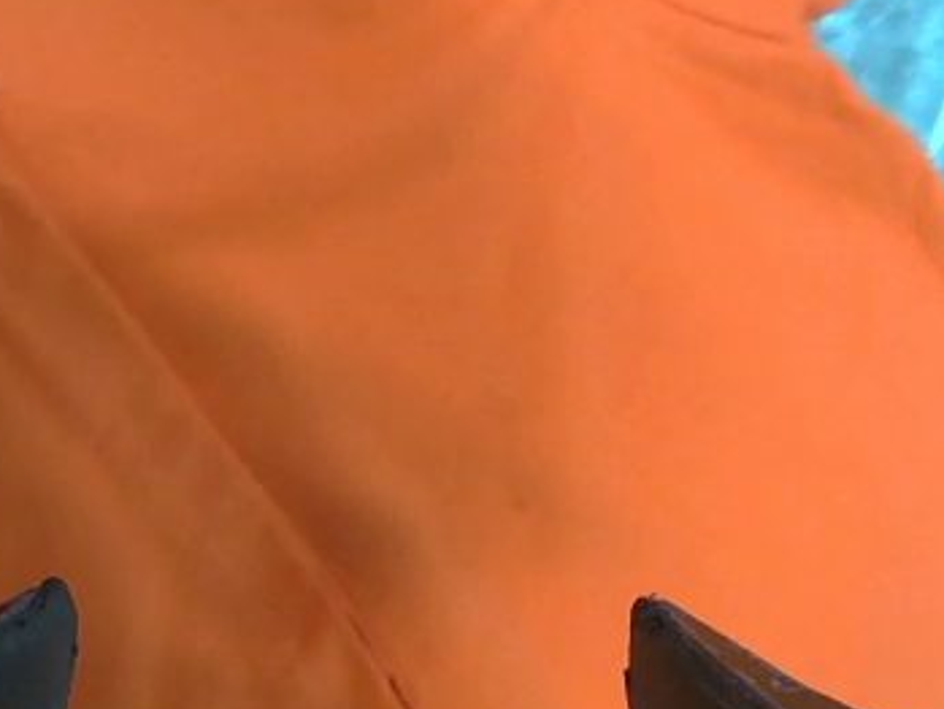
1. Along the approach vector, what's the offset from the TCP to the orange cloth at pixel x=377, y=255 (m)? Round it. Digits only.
0.09
